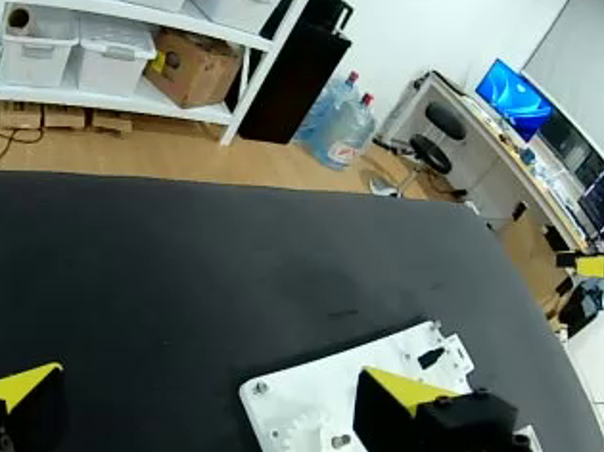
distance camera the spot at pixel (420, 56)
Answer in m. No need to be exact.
2.56 m
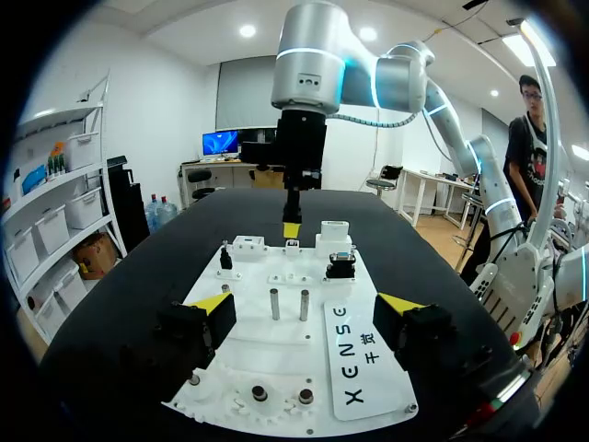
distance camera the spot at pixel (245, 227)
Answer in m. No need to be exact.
0.44 m
